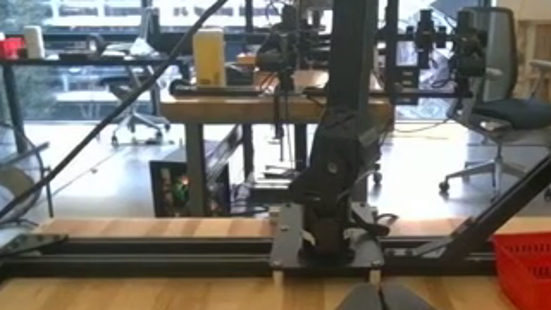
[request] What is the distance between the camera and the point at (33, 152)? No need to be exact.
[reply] 320 cm from the camera.
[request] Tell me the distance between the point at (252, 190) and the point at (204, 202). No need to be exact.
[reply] Somewhere around 76 cm.
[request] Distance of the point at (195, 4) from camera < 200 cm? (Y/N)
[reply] N
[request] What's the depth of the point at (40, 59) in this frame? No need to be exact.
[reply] I'd estimate 393 cm.
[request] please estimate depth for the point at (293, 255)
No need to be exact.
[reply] Maybe 62 cm.
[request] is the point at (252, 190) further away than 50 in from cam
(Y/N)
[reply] Y
